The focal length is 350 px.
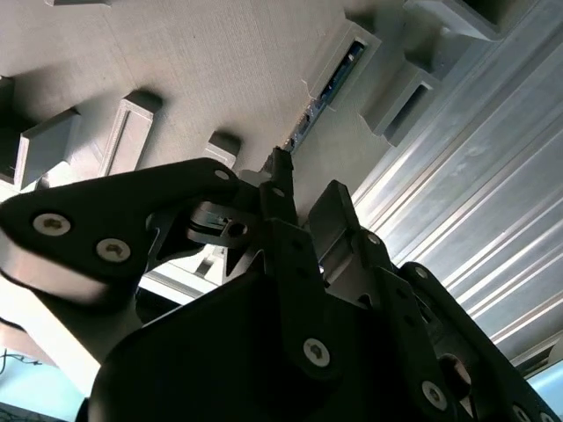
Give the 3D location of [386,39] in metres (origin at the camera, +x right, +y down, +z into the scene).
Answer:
(0.051, -0.081, 0.166)

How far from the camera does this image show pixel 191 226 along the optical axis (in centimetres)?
10.7

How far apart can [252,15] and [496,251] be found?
0.712ft

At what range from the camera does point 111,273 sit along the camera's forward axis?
6.7 cm

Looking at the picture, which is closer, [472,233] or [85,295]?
[85,295]

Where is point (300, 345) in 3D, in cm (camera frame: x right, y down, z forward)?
(0.4, 2.6, 6.6)

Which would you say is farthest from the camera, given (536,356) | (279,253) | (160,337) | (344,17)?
(536,356)

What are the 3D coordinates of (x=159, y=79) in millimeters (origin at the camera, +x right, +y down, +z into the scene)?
(-62, -67, 179)

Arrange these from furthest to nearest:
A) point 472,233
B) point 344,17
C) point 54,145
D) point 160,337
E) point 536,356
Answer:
point 536,356 → point 472,233 → point 54,145 → point 344,17 → point 160,337

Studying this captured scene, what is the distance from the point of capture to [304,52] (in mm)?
170

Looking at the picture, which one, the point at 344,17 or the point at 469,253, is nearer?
the point at 344,17

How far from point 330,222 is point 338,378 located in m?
0.081

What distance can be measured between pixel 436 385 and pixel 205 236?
0.238 ft

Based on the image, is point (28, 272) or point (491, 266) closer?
point (28, 272)

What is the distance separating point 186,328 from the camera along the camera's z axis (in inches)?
2.60

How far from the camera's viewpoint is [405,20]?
0.162 meters

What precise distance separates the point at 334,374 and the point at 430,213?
0.605ft

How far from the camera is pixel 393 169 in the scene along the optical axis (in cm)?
20.8

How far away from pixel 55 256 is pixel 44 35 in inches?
6.27

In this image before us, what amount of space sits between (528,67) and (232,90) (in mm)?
152

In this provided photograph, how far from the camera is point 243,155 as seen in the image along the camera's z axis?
0.201 meters

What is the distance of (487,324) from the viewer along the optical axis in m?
0.278

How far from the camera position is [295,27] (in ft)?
0.540
